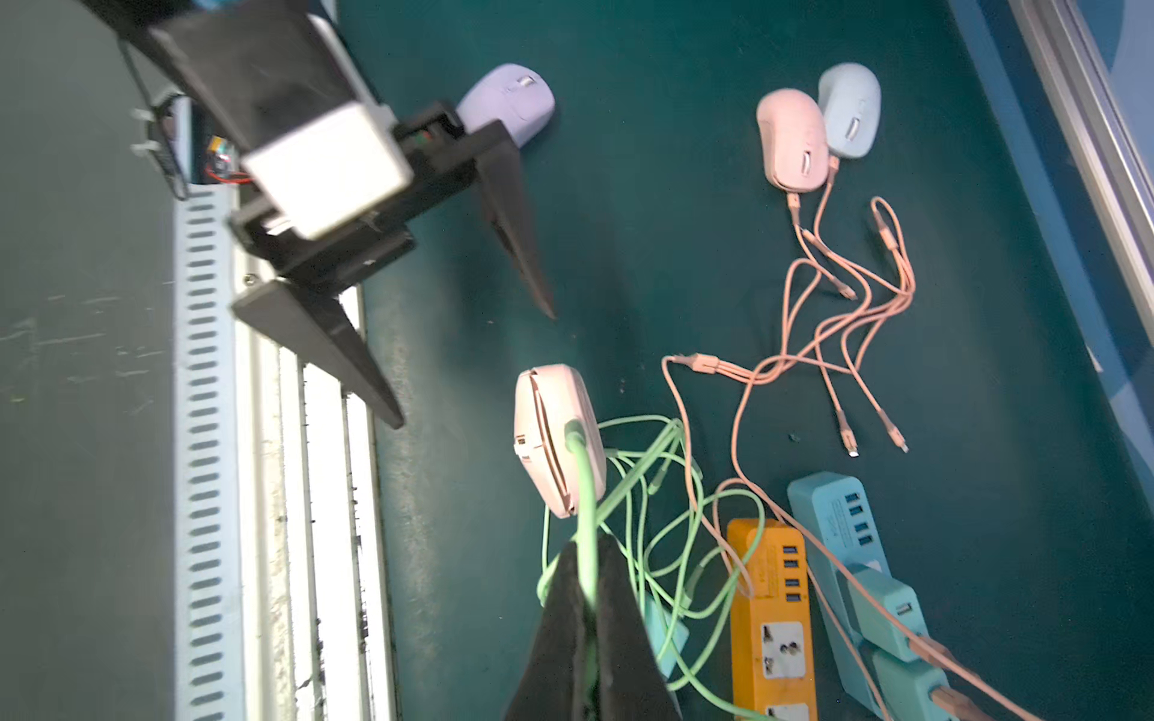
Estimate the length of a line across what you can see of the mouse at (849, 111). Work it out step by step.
Actual size ≈ 10.4 cm
Edge pixels: (849, 62), (849, 158)
Size in pixels = 158 − 62 = 96 px
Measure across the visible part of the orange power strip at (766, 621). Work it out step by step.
Actual size ≈ 5.9 cm
Edge pixels: (730, 624), (810, 619)
Size in pixels = √((810 − 730)² + (624 − 619)²) = 80 px
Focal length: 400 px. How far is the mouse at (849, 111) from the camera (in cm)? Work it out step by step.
Distance = focal length × actual size ÷ size in pixels = 400 × 10.4 ÷ 96 = 43.3 cm
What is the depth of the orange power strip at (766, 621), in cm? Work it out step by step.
Distance = focal length × actual size ÷ size in pixels = 400 × 5.9 ÷ 80 = 29.5 cm
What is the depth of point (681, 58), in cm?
44.1
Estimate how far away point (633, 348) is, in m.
0.365
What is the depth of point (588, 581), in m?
0.078
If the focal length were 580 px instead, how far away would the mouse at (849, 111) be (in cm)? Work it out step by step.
Distance = focal length × actual size ÷ size in pixels = 580 × 10.4 ÷ 96 = 62.8 cm
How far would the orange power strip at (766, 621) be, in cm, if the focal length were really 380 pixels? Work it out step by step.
Distance = focal length × actual size ÷ size in pixels = 380 × 5.9 ÷ 80 = 28.0 cm
